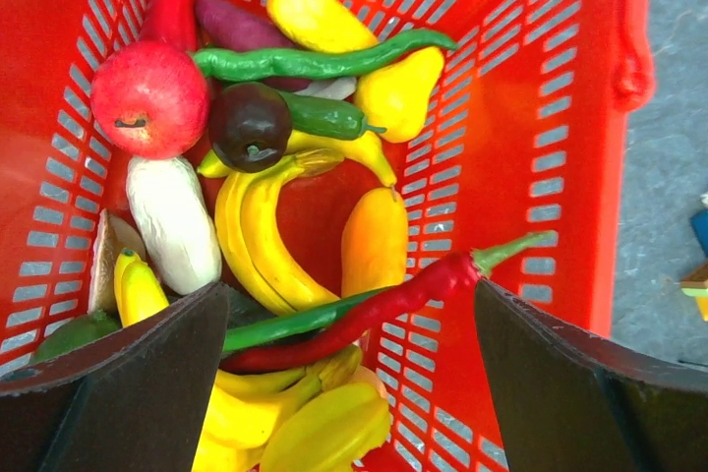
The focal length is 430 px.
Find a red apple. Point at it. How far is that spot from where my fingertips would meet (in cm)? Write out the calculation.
Where the fingertips would meet: at (349, 290), depth ≈ 14.9 cm
Red apple: at (149, 95), depth ≈ 27.2 cm
Ahead = object depth − fingertip depth = 27.2 − 14.9 = 12.3 cm
Right of the fingertips ≈ -13.0 cm
Down from the fingertips ≈ -11.0 cm
Distance = √(ahead² + right² + down²) = √(12.3² + (-13.0)² + (-11.0)²) = 21.0 cm
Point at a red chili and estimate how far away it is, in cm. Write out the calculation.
Pixel: (169, 27)
Edge pixels: (143, 26), (196, 26)
Span in pixels = 196 − 143 = 53 px
True span ≈ 4.0 cm
Depth = focal length × true span / span in pixels = 430 × 4.0 / 53 = 32.5 cm
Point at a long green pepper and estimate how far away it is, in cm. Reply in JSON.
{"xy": [257, 64], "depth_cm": 33.6}
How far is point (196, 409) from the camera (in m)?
0.12
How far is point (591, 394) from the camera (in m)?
0.07
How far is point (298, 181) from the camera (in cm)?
39.3
